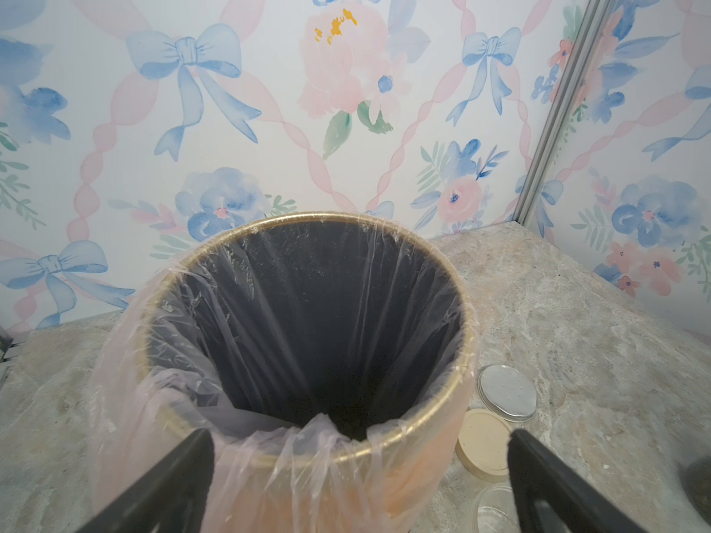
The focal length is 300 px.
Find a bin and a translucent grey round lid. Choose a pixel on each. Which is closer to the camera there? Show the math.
Bin: at (297, 341), depth ≈ 32.0 cm
Translucent grey round lid: at (504, 387), depth ≈ 44.9 cm
Comparison: 32.0 < 44.9
Answer: bin
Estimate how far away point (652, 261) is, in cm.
64.6
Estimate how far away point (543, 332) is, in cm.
54.3
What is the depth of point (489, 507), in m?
0.340
